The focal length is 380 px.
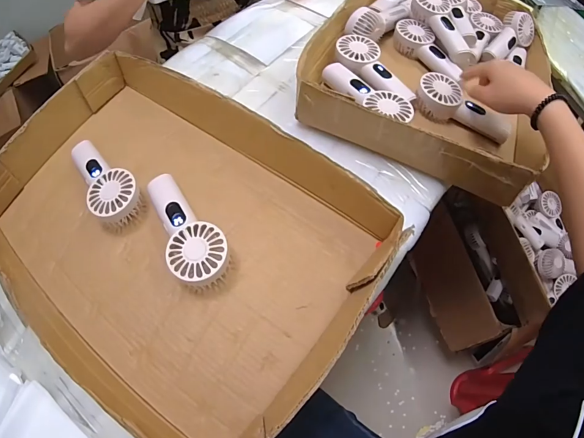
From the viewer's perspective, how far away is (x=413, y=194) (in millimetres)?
430

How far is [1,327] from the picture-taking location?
357mm

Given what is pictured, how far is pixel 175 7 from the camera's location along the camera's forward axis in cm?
66.0

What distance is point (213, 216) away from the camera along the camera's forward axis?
1.351ft

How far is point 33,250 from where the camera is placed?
0.39 m

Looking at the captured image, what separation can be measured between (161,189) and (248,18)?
1.198 feet

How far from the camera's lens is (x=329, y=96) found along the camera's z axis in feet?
1.32

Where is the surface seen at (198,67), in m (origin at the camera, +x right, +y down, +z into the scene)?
(-0.144, -0.230, 0.528)

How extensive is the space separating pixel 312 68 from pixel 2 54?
5.078ft

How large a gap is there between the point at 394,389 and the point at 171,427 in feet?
2.85

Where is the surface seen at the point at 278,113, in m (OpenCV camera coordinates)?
(-0.019, -0.139, 0.483)

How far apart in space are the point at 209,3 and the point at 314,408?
0.79 m

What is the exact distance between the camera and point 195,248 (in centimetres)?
35.5

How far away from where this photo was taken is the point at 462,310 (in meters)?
0.80

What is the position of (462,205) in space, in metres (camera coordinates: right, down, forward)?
(0.410, -0.033, 0.838)

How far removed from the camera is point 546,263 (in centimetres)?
64.9

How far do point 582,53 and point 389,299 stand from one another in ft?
2.89
